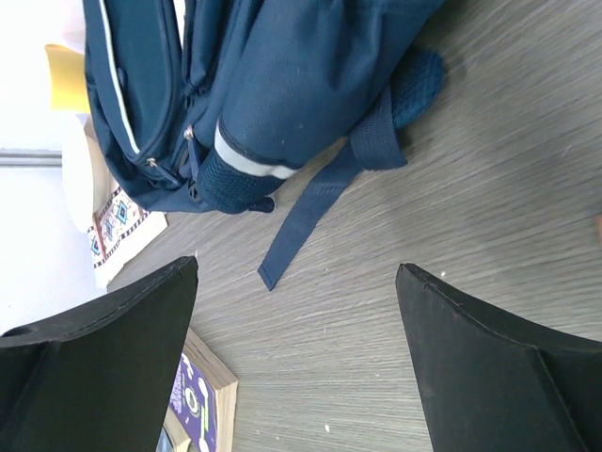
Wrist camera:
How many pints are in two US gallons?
16 pints
Which is closer to where the photo was taken from, the point at [82, 255] or the point at [520, 233]?
The point at [520, 233].
Find the distance between the loose strap at [310, 217] and the camera. Roughly is fine. Spell it out.
Twenty-eight centimetres.
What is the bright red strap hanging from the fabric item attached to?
The strap hanging from the fabric item is navy blue, not red, and it's joined to the item's edge.
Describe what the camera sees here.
A navy blue fabric item with zips and a dangling strap lies on a greyish wood-grain surface. Two dark gripper fingers reach in from the bottom corners, and a purple-covered item that looks like a book or box is at the lower left. Along the left side there is a white area, with a yellow object and some patterned packaging nearby.
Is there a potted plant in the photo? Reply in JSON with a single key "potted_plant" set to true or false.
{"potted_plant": false}
Estimate the camera's range to the point at [565, 45]. Roughly is fine. Spell it out.
Sixteen centimetres.
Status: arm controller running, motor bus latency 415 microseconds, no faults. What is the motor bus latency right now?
415 microseconds
How far away from the viewer does the point at [61, 245] sit? Roughly is fine. Spell it out.
Seventy-six centimetres.
